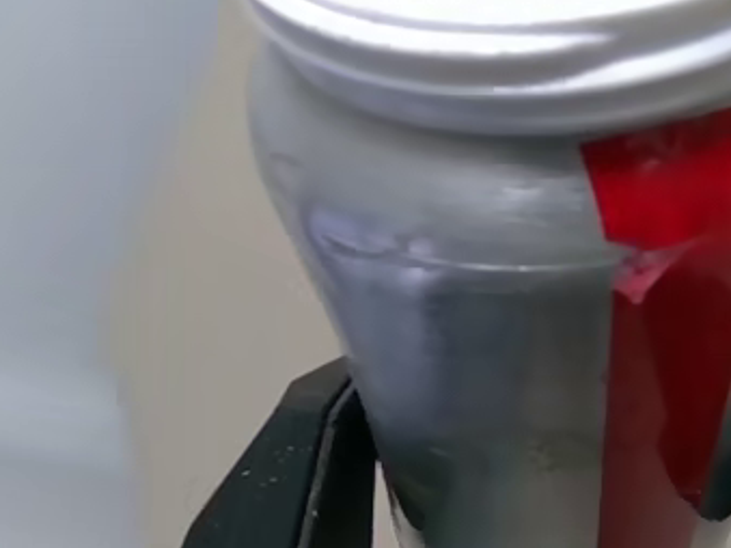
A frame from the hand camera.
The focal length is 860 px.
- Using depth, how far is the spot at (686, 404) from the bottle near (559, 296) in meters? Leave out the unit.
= 0.021
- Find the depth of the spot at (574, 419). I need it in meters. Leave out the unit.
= 0.074
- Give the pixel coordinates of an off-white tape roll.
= can't see any off-white tape roll
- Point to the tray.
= not in the image
